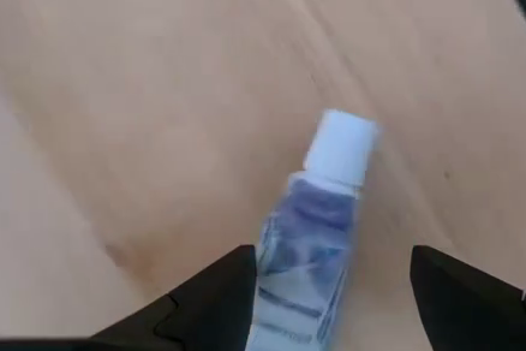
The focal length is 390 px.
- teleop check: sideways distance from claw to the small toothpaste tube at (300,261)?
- Should be 10 millimetres left.
